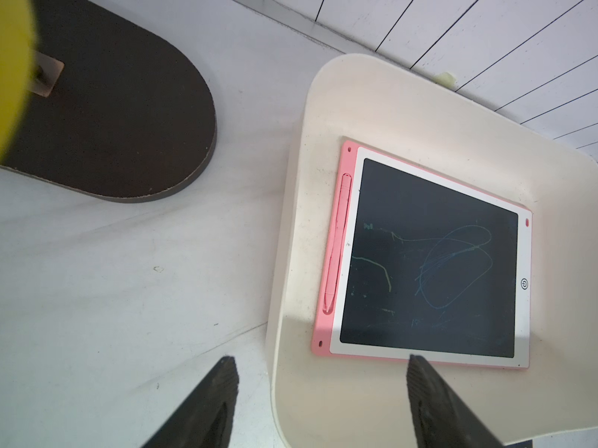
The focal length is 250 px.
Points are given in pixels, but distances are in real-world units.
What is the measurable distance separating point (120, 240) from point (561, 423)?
42.4cm

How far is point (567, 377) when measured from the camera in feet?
0.873

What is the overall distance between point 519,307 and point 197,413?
36.1 centimetres

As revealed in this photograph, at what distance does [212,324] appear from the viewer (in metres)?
0.202

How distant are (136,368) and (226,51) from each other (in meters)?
0.249

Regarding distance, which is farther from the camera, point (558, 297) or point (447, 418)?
point (558, 297)

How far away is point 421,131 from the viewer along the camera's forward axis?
0.795 ft

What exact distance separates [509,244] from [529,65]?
192 millimetres

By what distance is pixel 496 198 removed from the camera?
0.945ft

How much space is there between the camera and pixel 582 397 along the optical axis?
9.86 inches

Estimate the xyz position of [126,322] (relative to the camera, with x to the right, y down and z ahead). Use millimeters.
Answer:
(-122, 66, 187)

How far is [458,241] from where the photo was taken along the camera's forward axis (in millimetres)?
260

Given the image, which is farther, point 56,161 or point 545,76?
point 545,76

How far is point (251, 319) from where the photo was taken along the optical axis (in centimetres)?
21.1

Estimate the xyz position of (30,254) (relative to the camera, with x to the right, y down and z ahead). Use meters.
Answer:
(-0.174, 0.019, 0.176)

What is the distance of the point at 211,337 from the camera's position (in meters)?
0.201

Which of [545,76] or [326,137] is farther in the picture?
[545,76]

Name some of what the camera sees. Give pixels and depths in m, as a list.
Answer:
- storage box [373,97]: 0.212 m
- writing tablet [431,263]: 0.248 m
